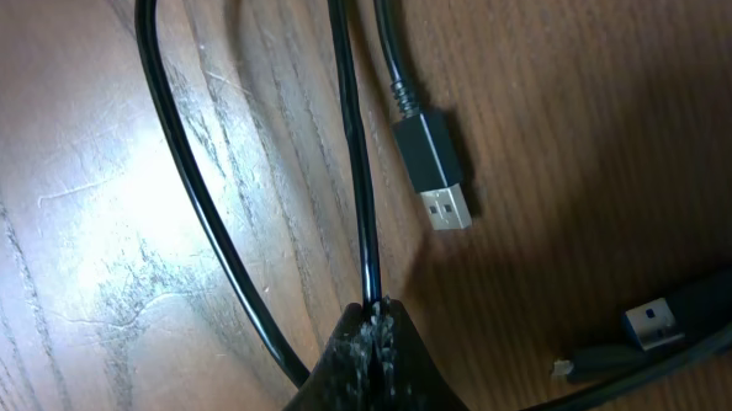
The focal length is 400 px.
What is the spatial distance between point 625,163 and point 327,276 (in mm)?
96

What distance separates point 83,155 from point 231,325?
0.071 m

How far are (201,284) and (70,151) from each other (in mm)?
58

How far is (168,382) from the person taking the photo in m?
0.133

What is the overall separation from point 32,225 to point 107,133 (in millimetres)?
40

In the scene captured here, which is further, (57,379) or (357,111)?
(57,379)

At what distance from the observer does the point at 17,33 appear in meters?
0.119

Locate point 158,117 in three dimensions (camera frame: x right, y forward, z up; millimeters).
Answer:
(-63, 121, 27)

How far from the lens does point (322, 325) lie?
0.128 m

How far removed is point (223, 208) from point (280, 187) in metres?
0.019

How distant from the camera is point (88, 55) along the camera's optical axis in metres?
0.119

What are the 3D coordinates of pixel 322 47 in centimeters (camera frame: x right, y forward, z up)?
(-1.3, 11.6, 4.6)

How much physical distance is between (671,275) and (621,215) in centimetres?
2.5

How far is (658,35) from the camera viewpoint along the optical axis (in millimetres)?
112

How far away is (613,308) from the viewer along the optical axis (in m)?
0.124

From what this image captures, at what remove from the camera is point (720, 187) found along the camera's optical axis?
4.61 inches

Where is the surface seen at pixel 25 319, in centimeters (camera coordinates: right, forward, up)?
(-11.3, 13.2, -3.8)

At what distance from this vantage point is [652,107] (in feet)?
0.376

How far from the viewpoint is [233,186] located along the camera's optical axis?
12.3cm
